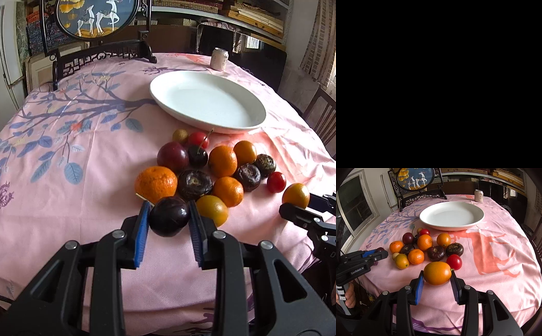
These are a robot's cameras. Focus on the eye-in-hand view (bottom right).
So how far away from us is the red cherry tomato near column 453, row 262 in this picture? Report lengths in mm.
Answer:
148 mm
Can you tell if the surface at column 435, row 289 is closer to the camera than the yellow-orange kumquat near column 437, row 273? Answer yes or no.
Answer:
no
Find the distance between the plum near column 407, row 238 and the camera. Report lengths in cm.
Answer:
21.6 cm
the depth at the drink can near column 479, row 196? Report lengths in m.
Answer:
0.382 m
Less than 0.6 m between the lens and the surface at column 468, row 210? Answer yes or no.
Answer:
yes
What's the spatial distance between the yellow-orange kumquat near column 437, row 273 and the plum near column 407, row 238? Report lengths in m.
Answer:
0.160 m
